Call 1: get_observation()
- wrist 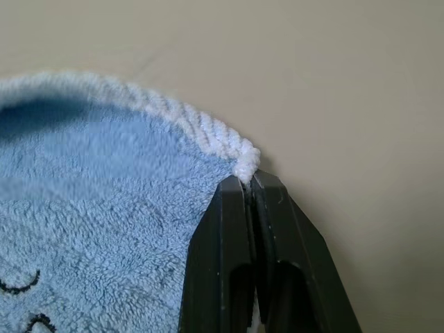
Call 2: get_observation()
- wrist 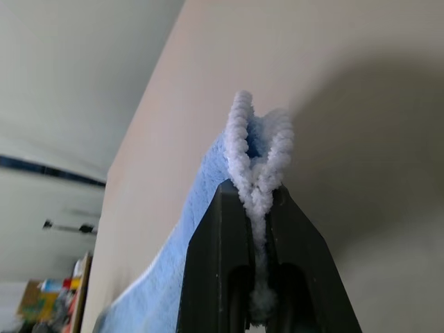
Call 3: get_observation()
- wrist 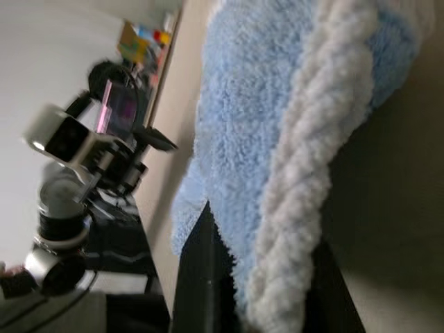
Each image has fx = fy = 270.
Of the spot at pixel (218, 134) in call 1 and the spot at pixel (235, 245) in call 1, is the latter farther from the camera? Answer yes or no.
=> No
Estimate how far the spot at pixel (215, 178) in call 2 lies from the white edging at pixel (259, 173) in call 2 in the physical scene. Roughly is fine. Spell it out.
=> Five centimetres
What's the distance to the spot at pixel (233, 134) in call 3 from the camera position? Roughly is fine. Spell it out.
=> Six centimetres
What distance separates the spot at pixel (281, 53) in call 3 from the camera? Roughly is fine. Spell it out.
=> Six centimetres
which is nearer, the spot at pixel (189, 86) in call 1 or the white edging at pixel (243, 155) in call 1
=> The white edging at pixel (243, 155) in call 1
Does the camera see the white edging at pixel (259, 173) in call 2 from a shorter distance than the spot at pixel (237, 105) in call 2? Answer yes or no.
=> Yes
